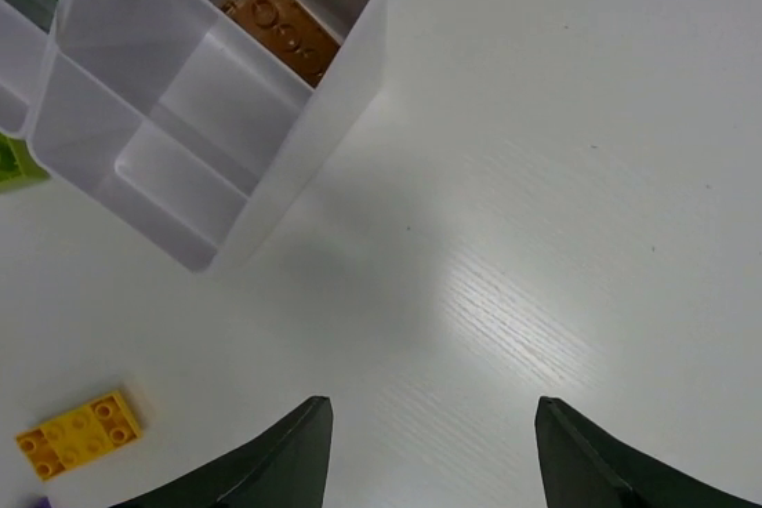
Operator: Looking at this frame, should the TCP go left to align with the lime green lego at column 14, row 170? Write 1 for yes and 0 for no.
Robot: 1
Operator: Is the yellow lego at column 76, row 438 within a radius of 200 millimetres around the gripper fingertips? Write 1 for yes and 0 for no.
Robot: 0
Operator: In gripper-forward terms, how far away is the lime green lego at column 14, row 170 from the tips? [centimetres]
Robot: 17.0
